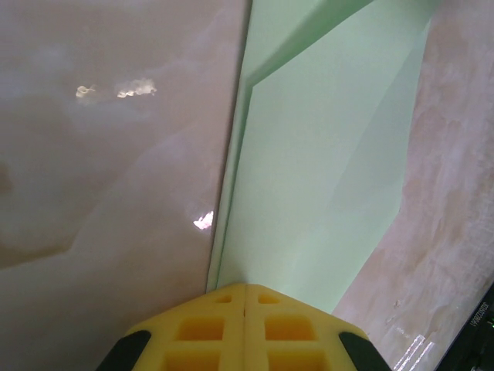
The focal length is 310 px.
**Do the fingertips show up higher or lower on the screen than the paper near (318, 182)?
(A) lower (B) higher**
(A) lower

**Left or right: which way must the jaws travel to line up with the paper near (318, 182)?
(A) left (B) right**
(B) right

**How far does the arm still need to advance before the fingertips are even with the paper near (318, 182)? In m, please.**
0.024 meters

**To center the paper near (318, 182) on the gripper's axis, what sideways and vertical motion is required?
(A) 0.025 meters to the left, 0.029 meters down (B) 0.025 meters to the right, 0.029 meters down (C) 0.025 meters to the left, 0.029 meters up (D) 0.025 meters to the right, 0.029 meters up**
(D) 0.025 meters to the right, 0.029 meters up

